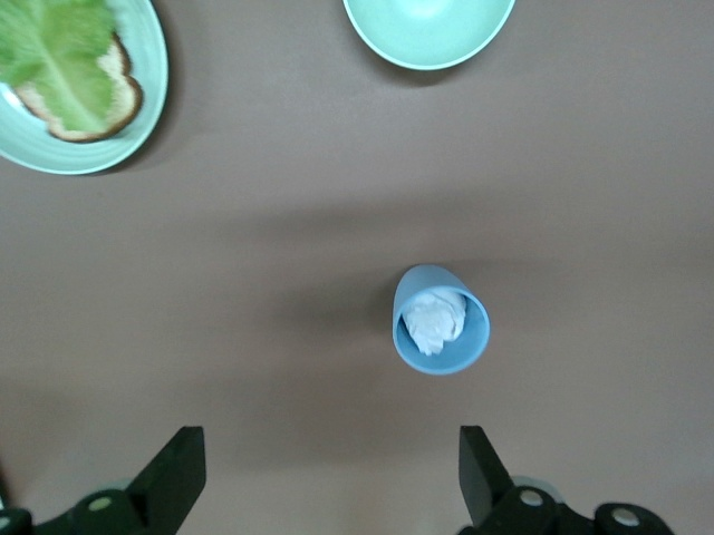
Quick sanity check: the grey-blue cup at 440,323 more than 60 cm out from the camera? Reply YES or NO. NO
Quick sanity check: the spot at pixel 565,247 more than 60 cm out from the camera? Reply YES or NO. NO
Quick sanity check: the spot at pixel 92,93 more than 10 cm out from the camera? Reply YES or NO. YES
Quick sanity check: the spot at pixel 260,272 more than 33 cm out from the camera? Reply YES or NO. YES
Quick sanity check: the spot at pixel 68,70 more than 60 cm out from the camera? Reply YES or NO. NO
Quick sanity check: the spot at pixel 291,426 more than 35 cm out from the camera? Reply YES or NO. YES
